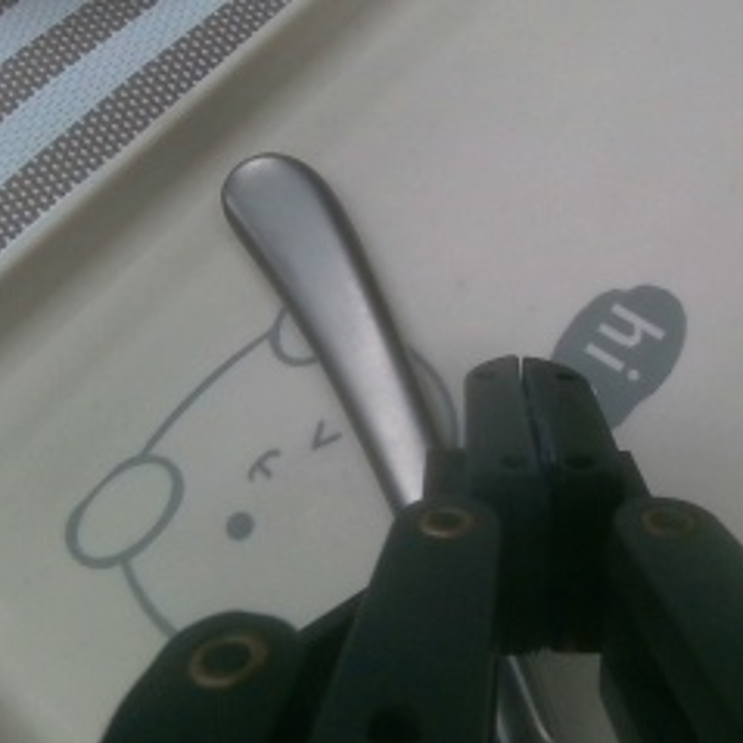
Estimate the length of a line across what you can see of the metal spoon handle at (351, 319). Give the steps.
Actual span ≈ 1.5 cm
Edge pixels: (309, 343), (382, 302)
Span in the image = √((382 - 309)² + (343 - 302)²) = 84 px
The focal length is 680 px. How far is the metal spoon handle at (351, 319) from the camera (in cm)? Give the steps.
Depth = focal length × actual span / span in the image = 680 × 1.5 / 84 = 12.1 cm
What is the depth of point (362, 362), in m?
0.115
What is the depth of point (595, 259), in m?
0.122
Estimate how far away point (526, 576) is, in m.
0.073
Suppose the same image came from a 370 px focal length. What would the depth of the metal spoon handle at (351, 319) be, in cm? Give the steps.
Depth = focal length × actual span / span in the image = 370 × 1.5 / 84 = 6.6 cm
